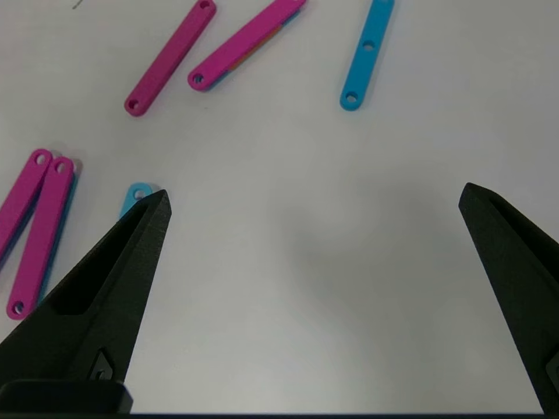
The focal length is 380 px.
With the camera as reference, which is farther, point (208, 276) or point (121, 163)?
point (121, 163)

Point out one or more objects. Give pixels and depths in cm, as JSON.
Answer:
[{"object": "short blue strip", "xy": [368, 52], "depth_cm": 31.0}]

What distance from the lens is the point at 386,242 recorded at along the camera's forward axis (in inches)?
10.77

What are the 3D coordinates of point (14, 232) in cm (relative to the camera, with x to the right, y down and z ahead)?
(-21.1, 1.8, 30.3)

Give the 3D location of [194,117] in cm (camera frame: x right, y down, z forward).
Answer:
(-7.1, -7.7, 32.0)

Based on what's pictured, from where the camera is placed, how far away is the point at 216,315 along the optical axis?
0.27 meters

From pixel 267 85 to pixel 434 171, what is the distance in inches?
5.98

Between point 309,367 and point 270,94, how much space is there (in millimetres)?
215

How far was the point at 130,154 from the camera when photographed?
0.32 metres

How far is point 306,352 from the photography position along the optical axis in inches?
10.19

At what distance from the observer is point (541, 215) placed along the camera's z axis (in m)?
0.27

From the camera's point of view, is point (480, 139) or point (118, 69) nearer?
point (480, 139)

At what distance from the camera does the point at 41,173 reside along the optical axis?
12.12 inches

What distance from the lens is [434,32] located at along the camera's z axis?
0.32m

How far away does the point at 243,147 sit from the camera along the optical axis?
1.007 ft

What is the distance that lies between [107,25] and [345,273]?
312 mm

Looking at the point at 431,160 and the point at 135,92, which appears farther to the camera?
the point at 135,92

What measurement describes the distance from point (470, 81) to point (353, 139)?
0.350 ft
